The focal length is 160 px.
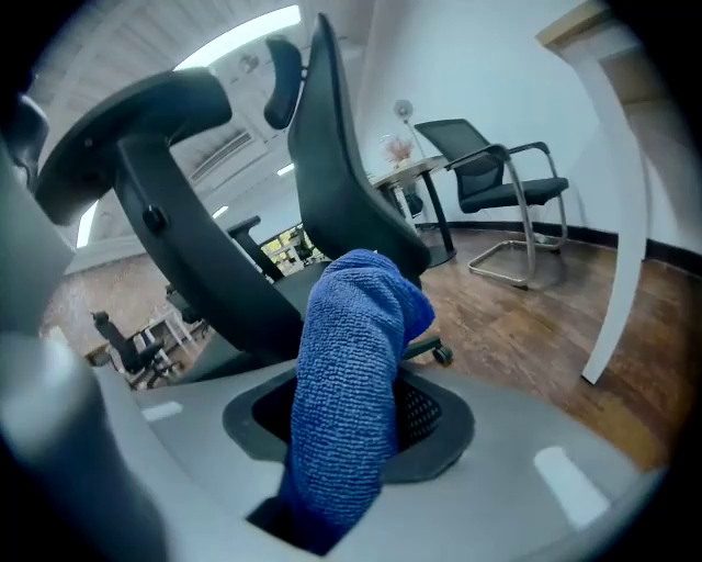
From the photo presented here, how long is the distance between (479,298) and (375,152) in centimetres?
342.8

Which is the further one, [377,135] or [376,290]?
[377,135]

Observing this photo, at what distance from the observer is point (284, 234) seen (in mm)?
5067

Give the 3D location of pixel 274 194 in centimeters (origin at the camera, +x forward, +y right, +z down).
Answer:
(445.9, -217.5, -246.8)

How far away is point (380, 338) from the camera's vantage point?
2.76 inches

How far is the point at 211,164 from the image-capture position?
2071 mm

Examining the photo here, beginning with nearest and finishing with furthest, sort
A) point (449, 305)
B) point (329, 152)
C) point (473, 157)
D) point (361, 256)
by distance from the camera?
point (361, 256) → point (329, 152) → point (473, 157) → point (449, 305)

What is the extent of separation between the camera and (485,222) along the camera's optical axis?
136.2 centimetres

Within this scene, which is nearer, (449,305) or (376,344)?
(376,344)

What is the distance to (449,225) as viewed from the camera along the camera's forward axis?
2.006 m

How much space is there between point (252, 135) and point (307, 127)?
298.2 centimetres

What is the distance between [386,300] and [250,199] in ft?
18.816

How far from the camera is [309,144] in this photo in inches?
13.30

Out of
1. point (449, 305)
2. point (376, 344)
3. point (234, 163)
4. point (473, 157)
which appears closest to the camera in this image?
point (376, 344)

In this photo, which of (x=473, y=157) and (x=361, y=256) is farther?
(x=473, y=157)

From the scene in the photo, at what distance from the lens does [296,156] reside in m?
0.477

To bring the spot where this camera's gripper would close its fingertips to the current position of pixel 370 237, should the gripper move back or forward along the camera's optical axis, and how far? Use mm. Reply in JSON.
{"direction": "forward", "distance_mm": 157}

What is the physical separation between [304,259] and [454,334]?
11.439 ft

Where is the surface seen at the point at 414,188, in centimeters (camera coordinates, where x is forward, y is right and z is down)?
(234.9, 107.1, -141.2)

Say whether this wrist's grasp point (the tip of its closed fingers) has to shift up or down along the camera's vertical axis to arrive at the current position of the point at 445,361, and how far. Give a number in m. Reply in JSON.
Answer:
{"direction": "down", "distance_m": 0.235}

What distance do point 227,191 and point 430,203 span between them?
15.791ft

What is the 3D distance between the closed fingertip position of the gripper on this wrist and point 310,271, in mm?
438

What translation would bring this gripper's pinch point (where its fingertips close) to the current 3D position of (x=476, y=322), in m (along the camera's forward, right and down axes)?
(0.459, 0.540, 0.134)

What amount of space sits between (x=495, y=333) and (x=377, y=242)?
604 millimetres

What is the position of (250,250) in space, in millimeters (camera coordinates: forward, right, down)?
(568, -363, -97)

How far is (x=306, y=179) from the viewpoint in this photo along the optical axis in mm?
432

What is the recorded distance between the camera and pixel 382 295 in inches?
3.19
